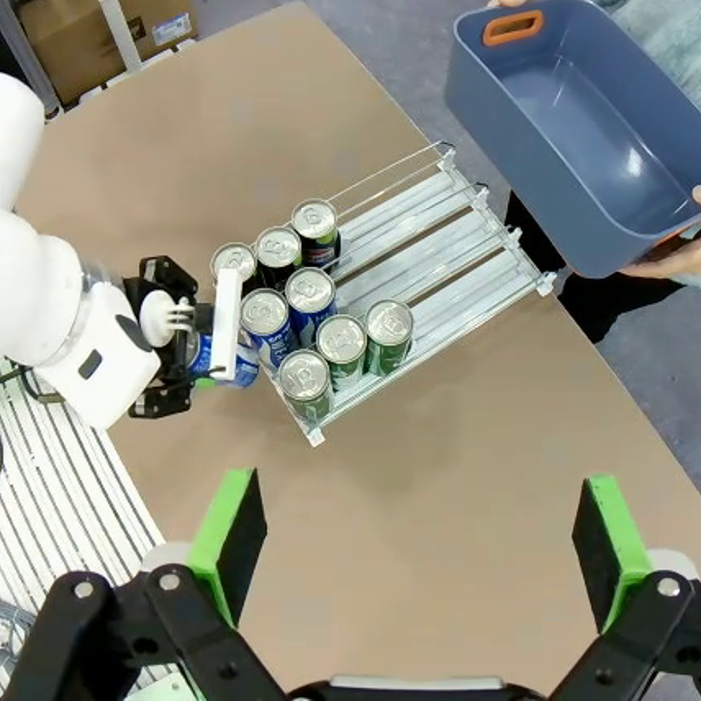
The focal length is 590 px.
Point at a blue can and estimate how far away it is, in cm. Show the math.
Location: (264, 308)
Opposite edges: (251, 338), (288, 315)
Span in pixels = √((288 − 251)² + (338 − 315)²) = 44 px
True span ≈ 4.6 cm
Depth = focal length × true span ÷ span in pixels = 590 × 4.6 ÷ 44 = 61.7 cm
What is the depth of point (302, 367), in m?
0.578
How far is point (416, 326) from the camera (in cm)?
74.7
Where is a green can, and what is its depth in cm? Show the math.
Location: (390, 323)
Opposite edges: (369, 338), (411, 338)
Span in pixels = 411 − 369 = 42 px
True span ≈ 4.3 cm
Depth = focal length × true span ÷ span in pixels = 590 × 4.3 ÷ 42 = 60.4 cm
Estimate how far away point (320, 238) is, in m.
0.650
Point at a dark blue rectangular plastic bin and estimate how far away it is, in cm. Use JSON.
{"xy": [598, 143], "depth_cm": 60.8}
